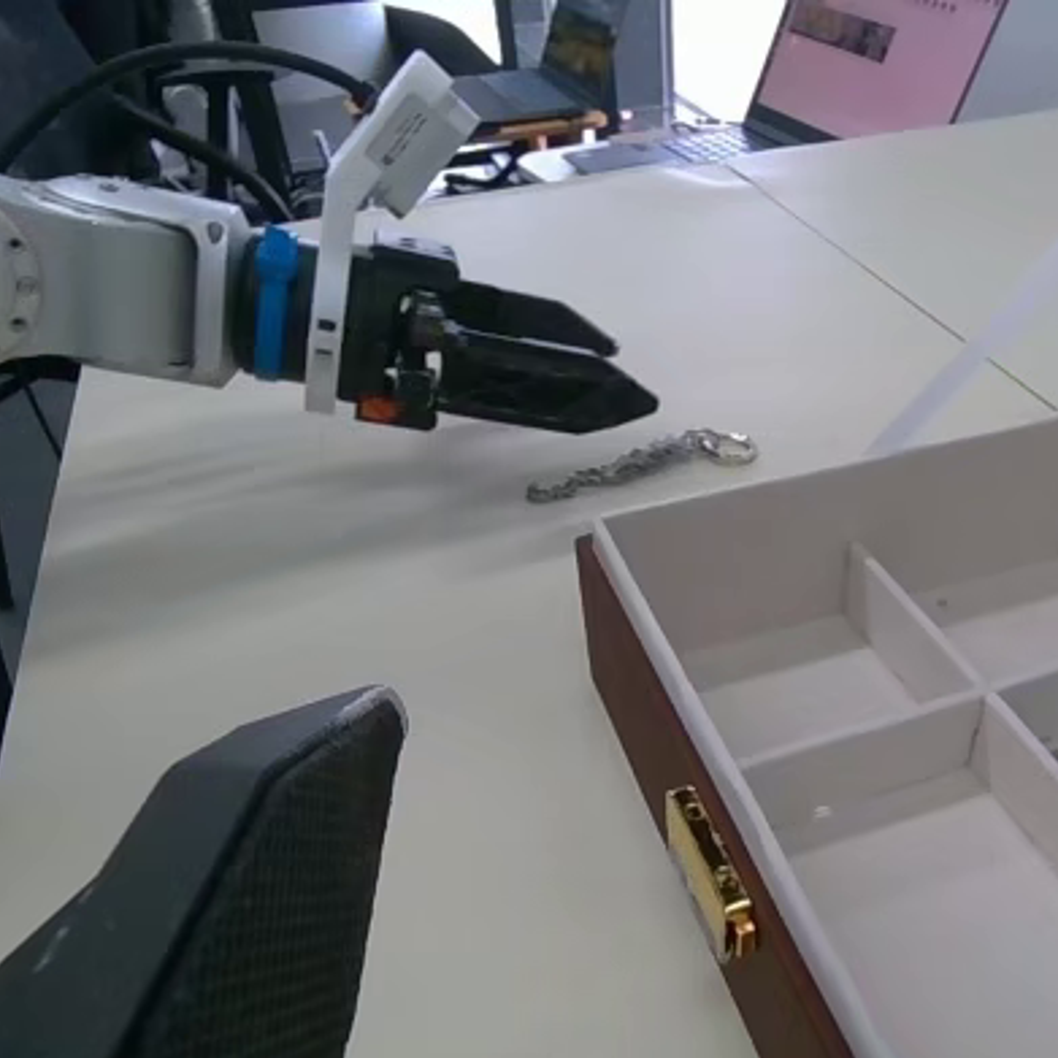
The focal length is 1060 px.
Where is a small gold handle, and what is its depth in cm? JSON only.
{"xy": [702, 859], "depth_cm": 20.5}
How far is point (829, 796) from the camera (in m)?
0.262
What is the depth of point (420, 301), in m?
0.348
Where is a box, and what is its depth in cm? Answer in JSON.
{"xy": [869, 669], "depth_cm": 30.6}
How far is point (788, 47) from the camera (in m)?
1.173
